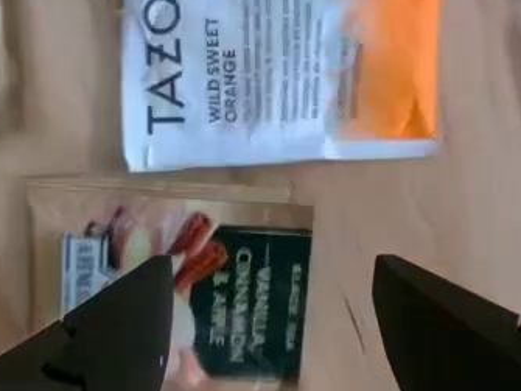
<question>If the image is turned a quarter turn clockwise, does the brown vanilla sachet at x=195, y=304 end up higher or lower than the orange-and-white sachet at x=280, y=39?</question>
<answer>higher</answer>
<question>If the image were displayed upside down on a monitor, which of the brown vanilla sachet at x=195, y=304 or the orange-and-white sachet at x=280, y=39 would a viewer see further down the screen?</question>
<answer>the orange-and-white sachet</answer>
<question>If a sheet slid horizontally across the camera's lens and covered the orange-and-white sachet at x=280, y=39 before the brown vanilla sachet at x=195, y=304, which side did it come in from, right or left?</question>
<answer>right</answer>
